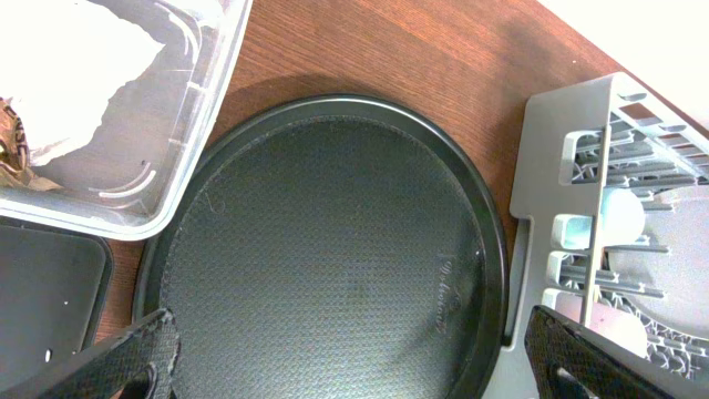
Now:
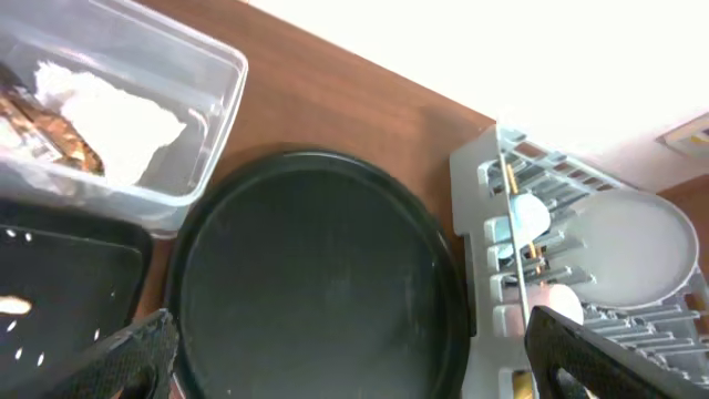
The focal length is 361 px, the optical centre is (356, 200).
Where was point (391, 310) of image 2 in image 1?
[417, 310]
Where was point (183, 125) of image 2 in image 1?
[158, 46]
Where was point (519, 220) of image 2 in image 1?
[604, 224]
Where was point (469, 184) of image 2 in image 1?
[545, 148]
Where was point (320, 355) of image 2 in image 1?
[328, 364]
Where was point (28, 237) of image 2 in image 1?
out of view
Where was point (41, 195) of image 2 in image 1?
out of view
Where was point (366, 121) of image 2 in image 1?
[428, 41]
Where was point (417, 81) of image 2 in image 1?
out of view
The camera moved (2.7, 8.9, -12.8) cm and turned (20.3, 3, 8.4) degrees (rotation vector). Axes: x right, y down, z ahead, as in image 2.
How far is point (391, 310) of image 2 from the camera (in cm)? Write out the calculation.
Match in image 1: (417, 310)
Lens distortion: small
With the camera's turn undone = (417, 310) rotated by (-20.3, -3, -8.4) degrees = (436, 460)
Shift in y = 460 - 310 = 150 px
Pixels from centre = 460 - 200 = 260 px
Depth = (focal length * move down - pixels from centre * move ahead) / shift = (361 * 8.9 - 260 * (-12.8)) / 150 = (3212.9 - (-3328)) / 150 = 6540.9 / 150 = 43.6 cm
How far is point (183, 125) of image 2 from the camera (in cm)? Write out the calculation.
Match in image 1: (158, 46)
Lens distortion: small
With the camera's turn undone = (158, 46) rotated by (-20.3, -3, -8.4) degrees = (137, 209)
Shift in y = 209 - 125 = 84 px
Pixels from centre = 209 - 200 = 9 px
Depth = (focal length * move down - pixels from centre * move ahead) / shift = (361 * 8.9 - 9 * (-12.8)) / 84 = (3212.9 - (-115.2)) / 84 = 3328.1 / 84 = 39.6 cm
